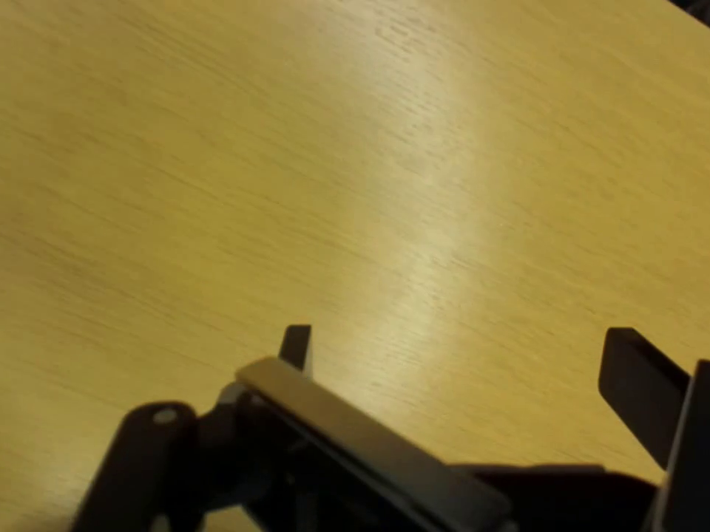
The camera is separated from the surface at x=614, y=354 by 15.4cm.
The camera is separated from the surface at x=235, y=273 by 28.3cm.
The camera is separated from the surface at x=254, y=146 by 27.2cm.
